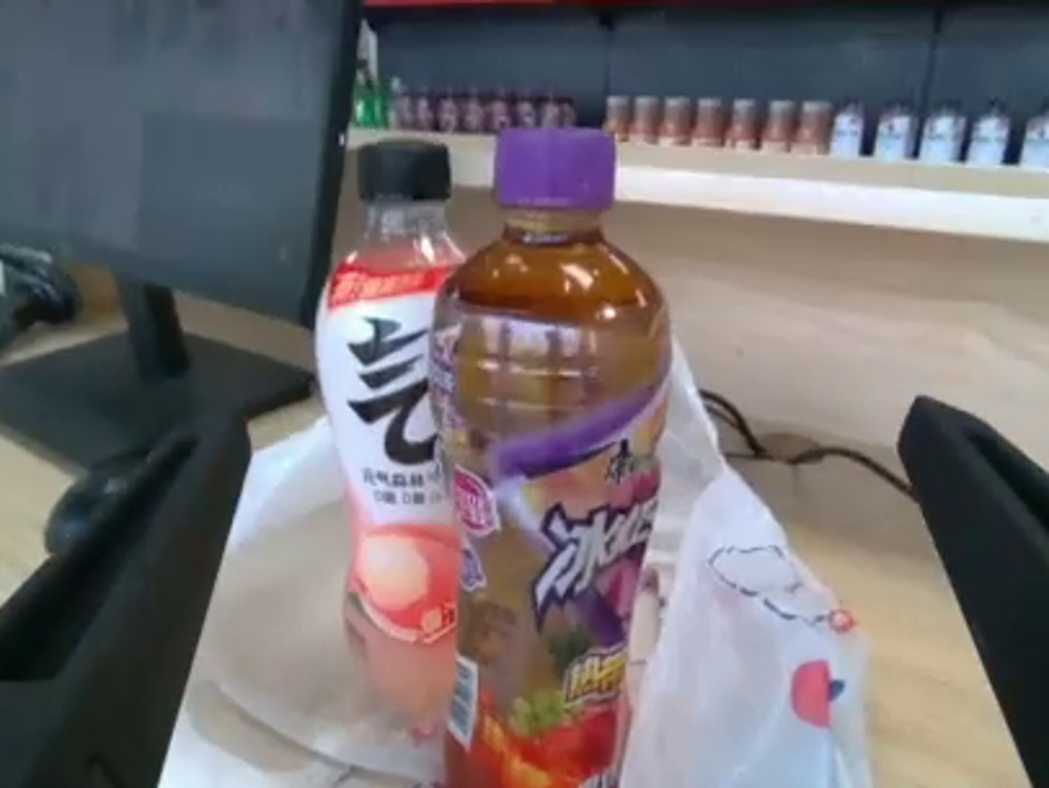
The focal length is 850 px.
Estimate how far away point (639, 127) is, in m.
1.997
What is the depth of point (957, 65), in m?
1.836
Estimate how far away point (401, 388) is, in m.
0.282
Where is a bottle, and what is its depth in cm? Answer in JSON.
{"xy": [554, 324], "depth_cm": 20.2}
